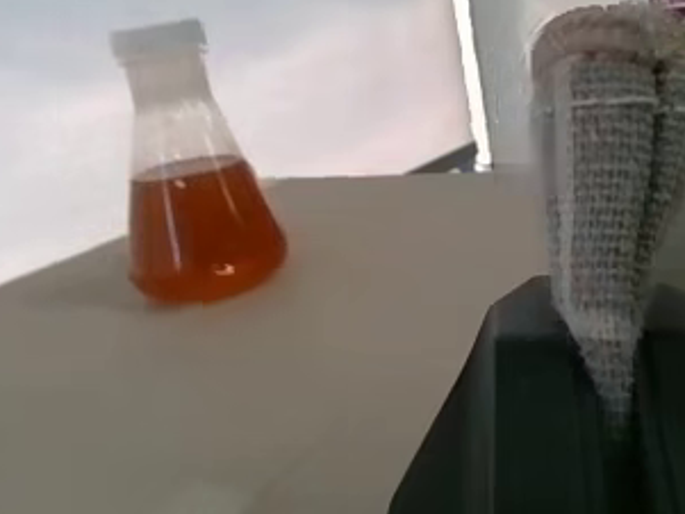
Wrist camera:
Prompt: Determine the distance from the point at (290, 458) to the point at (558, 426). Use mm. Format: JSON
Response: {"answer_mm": 301}

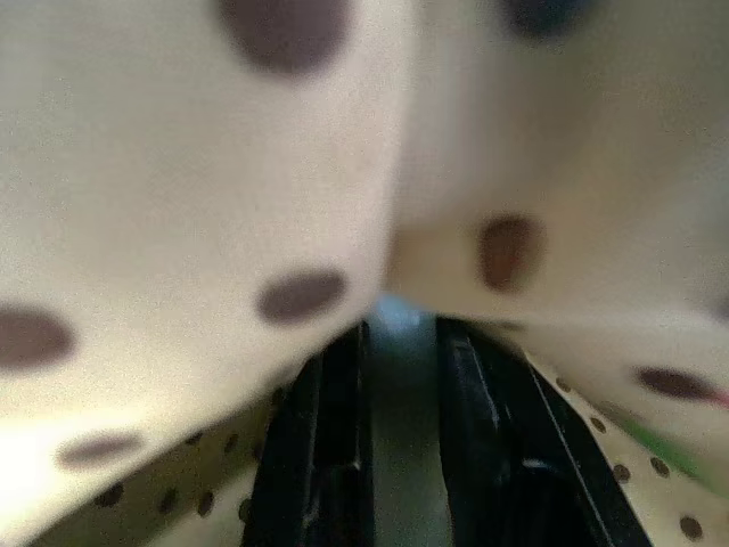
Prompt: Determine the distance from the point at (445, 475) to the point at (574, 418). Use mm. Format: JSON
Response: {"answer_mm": 23}

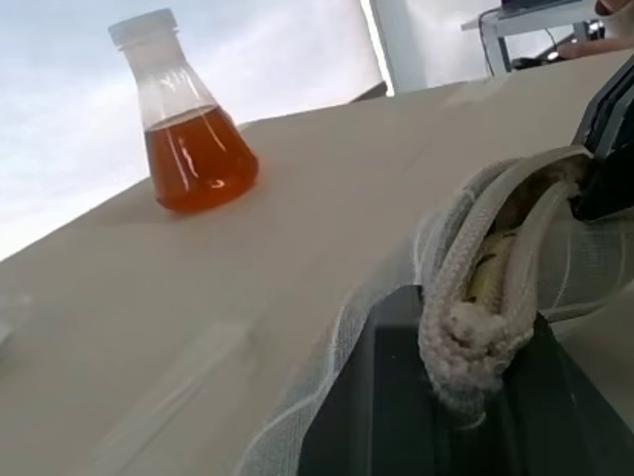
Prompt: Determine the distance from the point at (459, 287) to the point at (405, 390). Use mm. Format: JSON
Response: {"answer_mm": 16}

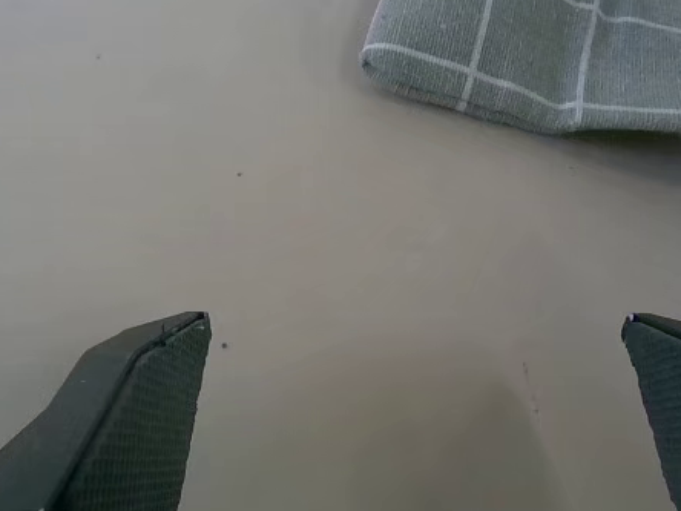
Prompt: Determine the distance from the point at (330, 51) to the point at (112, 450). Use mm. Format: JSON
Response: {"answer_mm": 142}

